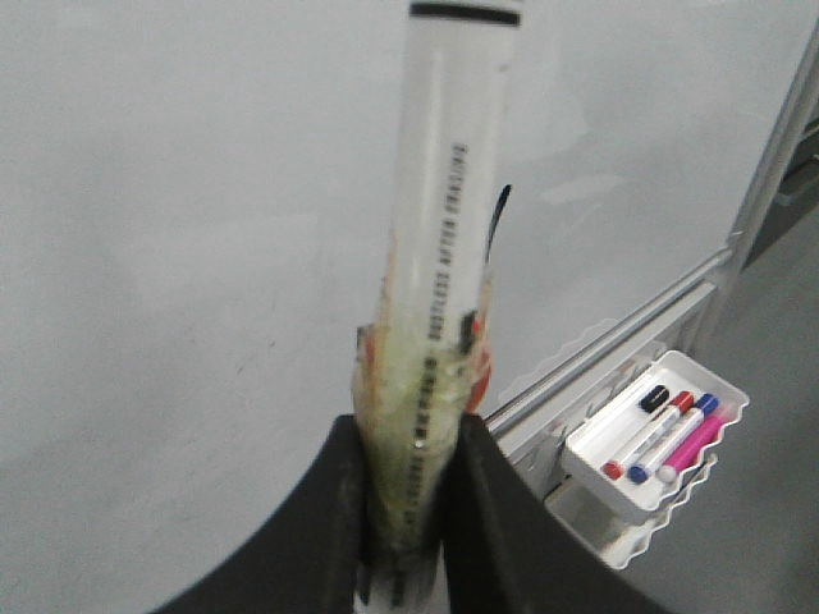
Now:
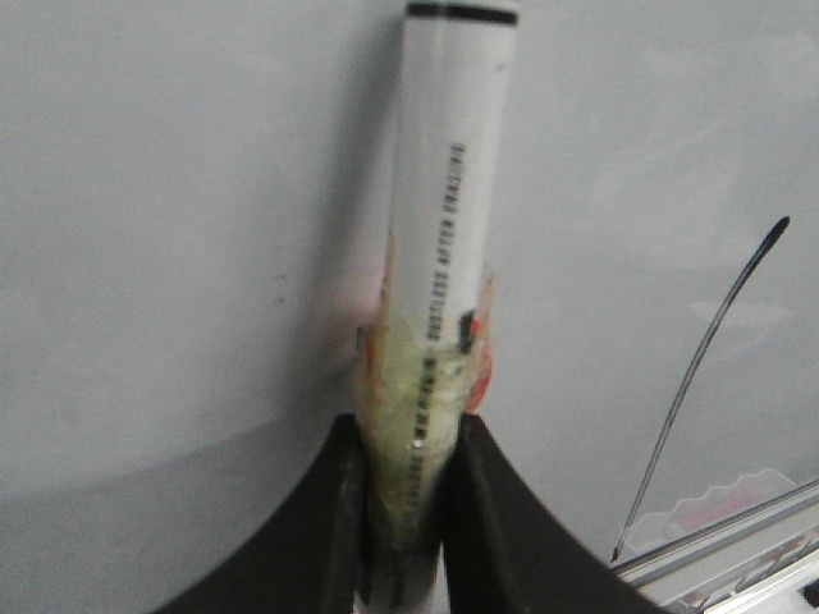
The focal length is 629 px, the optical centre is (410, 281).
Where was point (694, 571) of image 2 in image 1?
[544, 412]
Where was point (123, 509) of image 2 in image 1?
[132, 483]
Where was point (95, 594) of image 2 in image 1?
[126, 537]
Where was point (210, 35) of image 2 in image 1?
[124, 230]
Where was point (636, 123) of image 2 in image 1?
[386, 174]
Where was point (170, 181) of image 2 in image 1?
[119, 304]
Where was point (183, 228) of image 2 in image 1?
[131, 324]
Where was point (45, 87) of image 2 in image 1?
[46, 286]
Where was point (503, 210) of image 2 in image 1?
[318, 248]
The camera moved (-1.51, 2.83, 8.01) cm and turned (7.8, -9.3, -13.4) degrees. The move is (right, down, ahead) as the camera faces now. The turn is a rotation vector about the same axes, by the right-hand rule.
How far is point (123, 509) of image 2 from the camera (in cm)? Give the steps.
Match in image 1: (132, 483)
Lens distortion: small
With the camera's turn undone = (132, 483) rotated by (-7.8, 9.3, 13.4) degrees = (189, 507)
Disparity in x = 189 - 123 = 66 px
Pixels from centre = 189 - 410 = -221 px
Depth = (focal length × move right - pixels from centre × move ahead) / disparity = (629 × (-1.51) - (-221) × 8.01) / 66 = (-949.79 - (-1770.21)) / 66 = 820.42 / 66 = 12.4 cm
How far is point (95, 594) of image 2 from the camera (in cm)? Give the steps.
Match in image 1: (126, 537)
Lens distortion: small
With the camera's turn undone = (126, 537) rotated by (-7.8, 9.3, 13.4) degrees = (169, 559)
Disparity in x = 169 - 95 = 74 px
Pixels from centre = 169 - 410 = -241 px
Depth = (focal length × move right - pixels from centre × move ahead) / disparity = (629 × (-1.51) - (-241) × 8.01) / 74 = (-949.79 - (-1930.41)) / 74 = 980.62 / 74 = 13.3 cm
